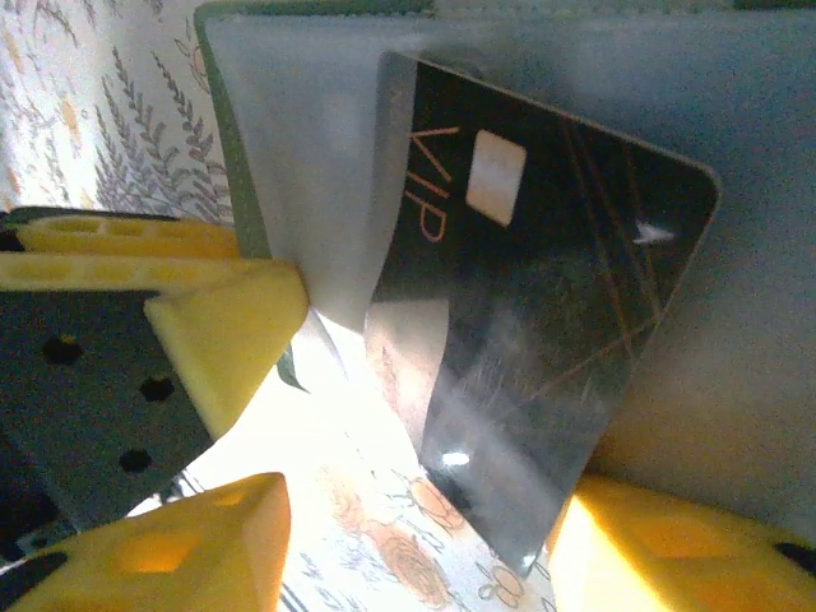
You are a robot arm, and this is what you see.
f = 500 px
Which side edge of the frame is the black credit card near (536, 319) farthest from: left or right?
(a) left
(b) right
a

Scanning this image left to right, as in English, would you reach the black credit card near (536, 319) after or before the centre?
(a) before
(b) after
b

